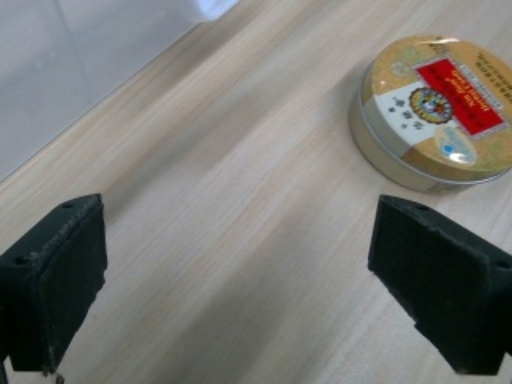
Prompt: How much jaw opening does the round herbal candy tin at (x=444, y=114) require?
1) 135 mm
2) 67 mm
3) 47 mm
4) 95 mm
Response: 2)

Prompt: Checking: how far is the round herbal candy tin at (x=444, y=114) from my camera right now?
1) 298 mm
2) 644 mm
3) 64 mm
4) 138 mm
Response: 4)

